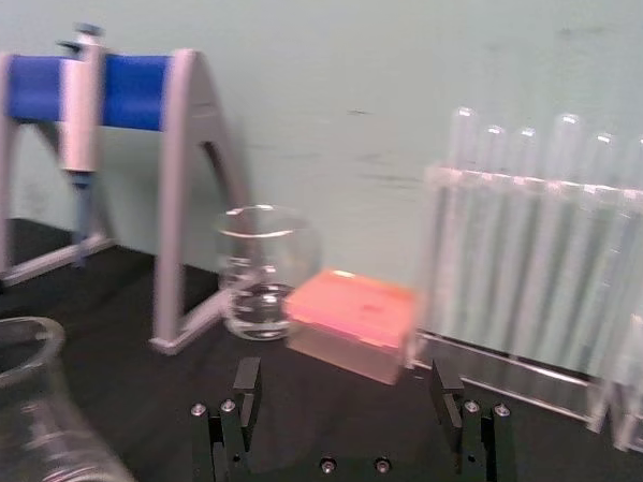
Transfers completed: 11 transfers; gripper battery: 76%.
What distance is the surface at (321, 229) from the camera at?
Approximately 46.9 cm.

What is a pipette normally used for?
It is used to measure and transfer small amounts of liquid.

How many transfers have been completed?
11 transfers have been completed.

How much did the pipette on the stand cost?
Can't tell from the photo.

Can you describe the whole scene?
Laboratory items sit on a dark surface in front of a pale green wall. A pipette hangs on a stand with a blue bar at the left, a clear glass vessel and a pink-lidded box are near the middle, and a clear rack of test tubes is at the right. Another glass vessel is partly visible at the lower left, and black gripper jaws show at the bottom.

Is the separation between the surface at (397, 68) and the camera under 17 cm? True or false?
False.

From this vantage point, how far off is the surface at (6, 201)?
Approximately 51.0 cm.

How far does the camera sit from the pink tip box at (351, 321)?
Approximately 37.3 cm.

